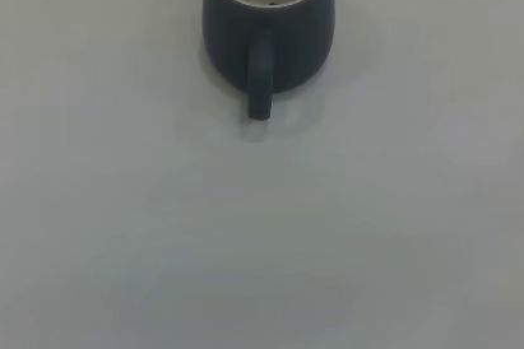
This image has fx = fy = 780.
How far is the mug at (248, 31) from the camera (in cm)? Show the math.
Real span ≈ 9.0 cm
Edge pixels: (203, 31), (333, 31)
Apparent span = 333 - 203 = 130 px
Distance = focal length * real span / apparent span = 780 * 9.0 / 130 = 54.0 cm
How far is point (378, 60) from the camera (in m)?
0.58
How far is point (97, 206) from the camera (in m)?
0.53
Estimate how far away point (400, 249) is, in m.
0.52
